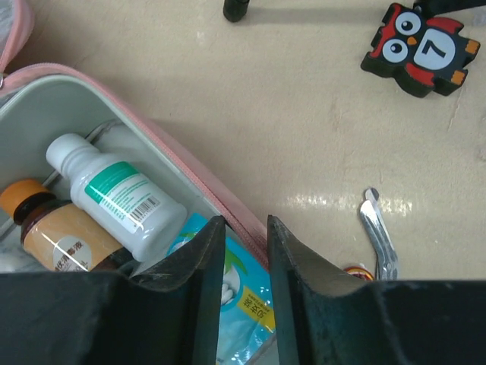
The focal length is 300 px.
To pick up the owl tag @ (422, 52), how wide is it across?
6.9 cm
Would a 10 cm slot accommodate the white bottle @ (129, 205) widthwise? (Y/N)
Y
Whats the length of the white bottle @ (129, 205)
10.4 cm
